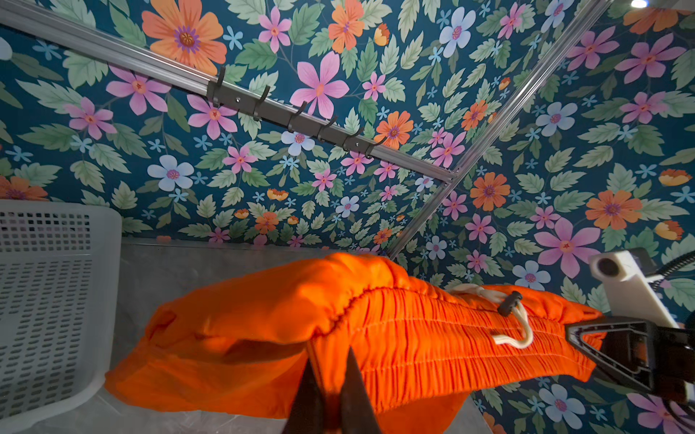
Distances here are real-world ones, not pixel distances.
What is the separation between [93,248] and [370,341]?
65.1 cm

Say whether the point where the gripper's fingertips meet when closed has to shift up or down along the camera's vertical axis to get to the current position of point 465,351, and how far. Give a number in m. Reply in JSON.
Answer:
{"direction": "down", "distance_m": 0.029}

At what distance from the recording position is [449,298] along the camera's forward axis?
0.185 metres

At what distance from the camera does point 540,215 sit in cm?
68.5

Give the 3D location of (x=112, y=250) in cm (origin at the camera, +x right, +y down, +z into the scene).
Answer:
(-40.6, 5.2, 44.4)

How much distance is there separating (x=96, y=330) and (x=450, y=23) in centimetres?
85.9

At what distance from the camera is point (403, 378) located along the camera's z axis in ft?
0.397

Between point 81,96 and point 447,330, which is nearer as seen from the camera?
point 447,330

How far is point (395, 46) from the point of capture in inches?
20.69

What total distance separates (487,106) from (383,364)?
85.7 cm

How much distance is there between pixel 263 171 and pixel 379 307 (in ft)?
1.848

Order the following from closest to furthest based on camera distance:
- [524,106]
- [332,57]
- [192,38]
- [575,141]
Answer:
[192,38], [332,57], [575,141], [524,106]

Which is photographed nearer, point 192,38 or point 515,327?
point 515,327

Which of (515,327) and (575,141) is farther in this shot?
(575,141)

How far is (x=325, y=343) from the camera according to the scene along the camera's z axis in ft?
0.265

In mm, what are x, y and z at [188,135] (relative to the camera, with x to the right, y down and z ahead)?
(-305, -165, 510)

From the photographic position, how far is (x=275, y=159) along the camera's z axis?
0.619 metres

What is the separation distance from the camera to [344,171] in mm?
723

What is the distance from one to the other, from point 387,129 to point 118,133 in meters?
0.601

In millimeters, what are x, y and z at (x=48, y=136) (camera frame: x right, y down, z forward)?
(-506, -138, 428)

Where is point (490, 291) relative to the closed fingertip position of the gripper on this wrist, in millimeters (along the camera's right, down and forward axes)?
(154, 15, 142)

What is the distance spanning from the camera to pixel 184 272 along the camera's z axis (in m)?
0.590

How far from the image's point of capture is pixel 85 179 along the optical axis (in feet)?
1.615

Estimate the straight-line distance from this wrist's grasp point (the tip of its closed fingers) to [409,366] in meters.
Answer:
0.054

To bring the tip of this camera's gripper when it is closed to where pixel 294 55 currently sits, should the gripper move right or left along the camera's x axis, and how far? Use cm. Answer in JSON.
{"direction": "left", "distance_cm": 7.7}

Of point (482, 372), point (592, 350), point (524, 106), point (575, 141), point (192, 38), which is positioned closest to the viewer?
point (482, 372)

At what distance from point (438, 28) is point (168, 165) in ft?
2.162
